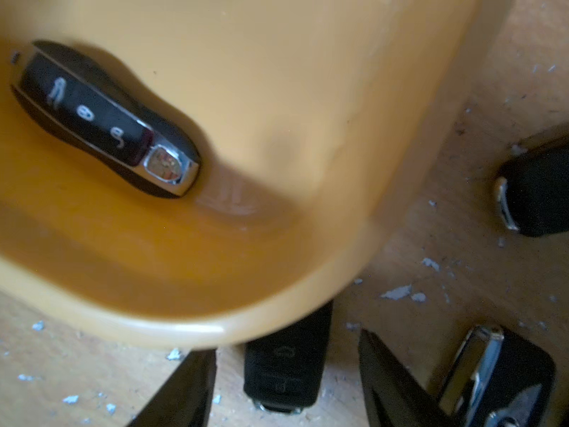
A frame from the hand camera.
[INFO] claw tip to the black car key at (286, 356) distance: 0.4 centimeters
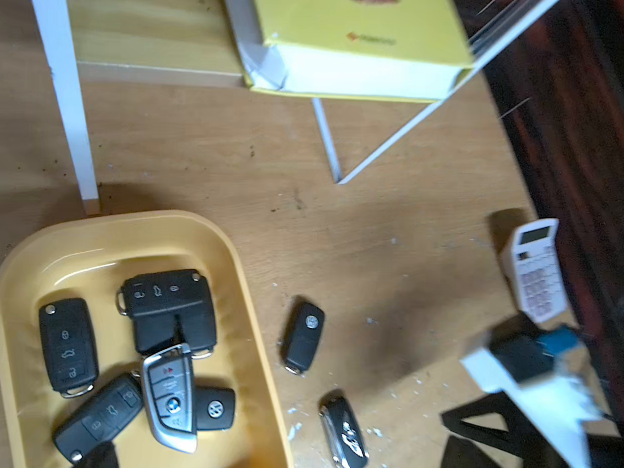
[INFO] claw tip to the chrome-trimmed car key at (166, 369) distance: 19.8 centimeters
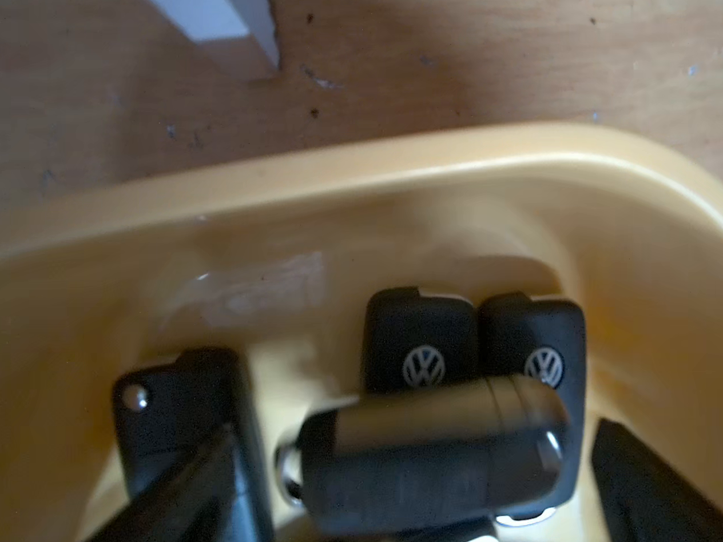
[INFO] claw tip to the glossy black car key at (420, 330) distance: 2.5 centimeters
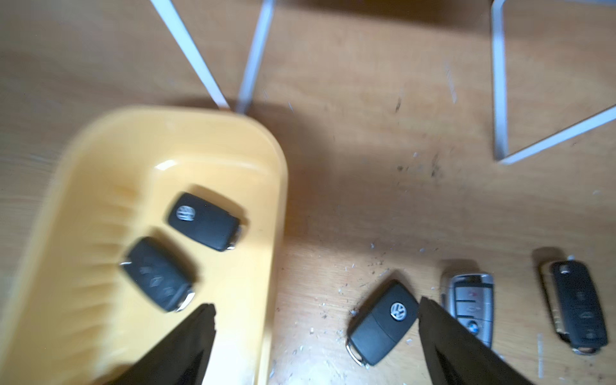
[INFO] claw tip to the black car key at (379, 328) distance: 11.2 centimeters
